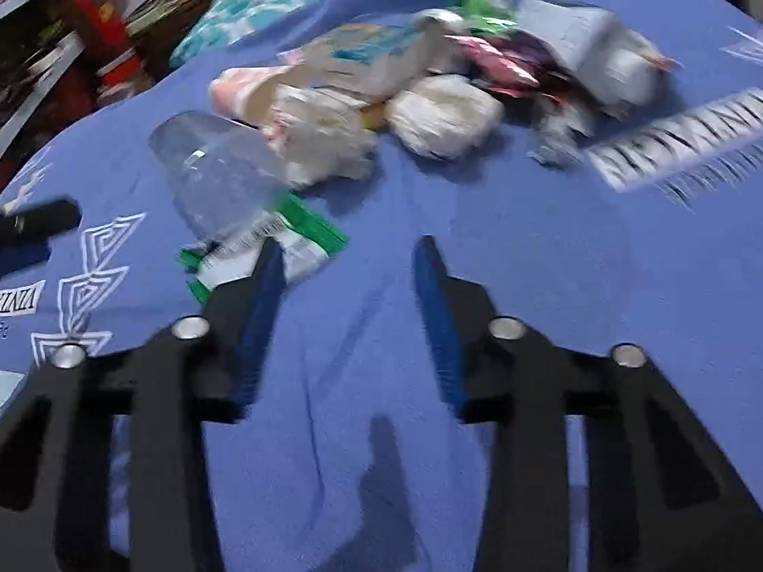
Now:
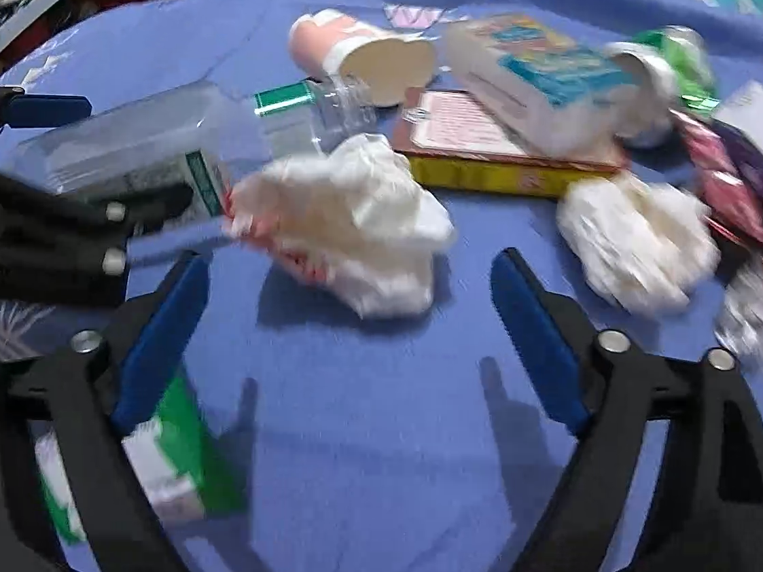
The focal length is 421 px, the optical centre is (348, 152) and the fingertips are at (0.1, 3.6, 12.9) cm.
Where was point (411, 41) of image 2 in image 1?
[292, 68]
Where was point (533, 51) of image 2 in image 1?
[355, 40]
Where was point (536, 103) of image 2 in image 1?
[357, 69]
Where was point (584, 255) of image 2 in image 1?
[403, 135]
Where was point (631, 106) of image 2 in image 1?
[426, 47]
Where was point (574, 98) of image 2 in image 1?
[373, 55]
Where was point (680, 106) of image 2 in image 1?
[462, 33]
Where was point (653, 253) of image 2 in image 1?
[438, 114]
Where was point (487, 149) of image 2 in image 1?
[339, 106]
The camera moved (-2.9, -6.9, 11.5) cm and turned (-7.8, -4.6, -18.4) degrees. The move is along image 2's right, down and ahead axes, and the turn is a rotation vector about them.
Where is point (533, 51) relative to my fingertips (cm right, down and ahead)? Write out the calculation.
In image 1: (355, 40)
Lens distortion: too large to triangulate
Estimated depth ~ 18.8 cm
Right of the camera ~ 9.1 cm
Down from the camera ~ -5.0 cm
From the fingertips = (right, down, depth) - fingertips = (9.1, -5.0, 18.8) - (0.1, 3.6, 12.9) = (9.0, -8.6, 5.9) cm
Is that point where the fingertips would close? no
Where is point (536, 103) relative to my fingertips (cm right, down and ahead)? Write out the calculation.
In image 1: (357, 69)
Lens distortion: too large to triangulate
Estimated depth ~ 16.8 cm
Right of the camera ~ 8.1 cm
Down from the camera ~ -2.1 cm
From the fingertips = (right, down, depth) - fingertips = (8.1, -2.1, 16.8) - (0.1, 3.6, 12.9) = (8.0, -5.7, 3.9) cm
Is that point where the fingertips would close? no
